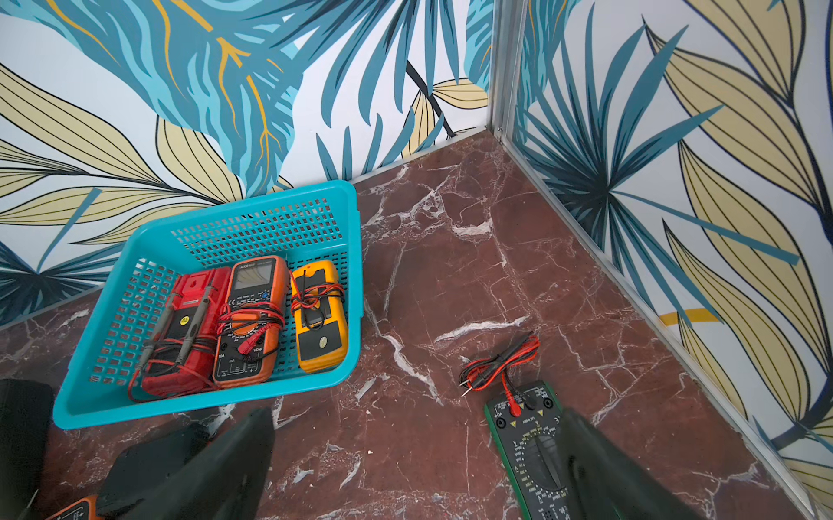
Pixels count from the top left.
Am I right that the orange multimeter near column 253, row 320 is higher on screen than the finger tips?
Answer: Yep.
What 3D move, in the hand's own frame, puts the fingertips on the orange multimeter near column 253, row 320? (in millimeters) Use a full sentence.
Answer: Measured from the fingertips in the end effector's frame, the orange multimeter near column 253, row 320 lies 214 millimeters left, 161 millimeters down and 253 millimeters forward.
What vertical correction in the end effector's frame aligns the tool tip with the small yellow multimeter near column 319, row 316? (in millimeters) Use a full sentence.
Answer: In the gripper's own frame, the vertical correction needed to align with the small yellow multimeter near column 319, row 316 is 158 millimeters down.
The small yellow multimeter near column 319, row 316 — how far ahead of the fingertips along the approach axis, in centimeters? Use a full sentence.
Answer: The small yellow multimeter near column 319, row 316 lies ahead of the gripper tips, along the gripper axis, by 25.8 centimeters.
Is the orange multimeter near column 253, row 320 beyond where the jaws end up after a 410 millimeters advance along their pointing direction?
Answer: nope
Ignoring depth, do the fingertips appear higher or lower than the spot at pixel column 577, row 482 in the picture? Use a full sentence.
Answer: In the picture, the fingertips appear higher than the spot at pixel column 577, row 482.
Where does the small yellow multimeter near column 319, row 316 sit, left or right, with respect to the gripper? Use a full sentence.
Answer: Horizontally, the small yellow multimeter near column 319, row 316 is offset from the gripper to the left.
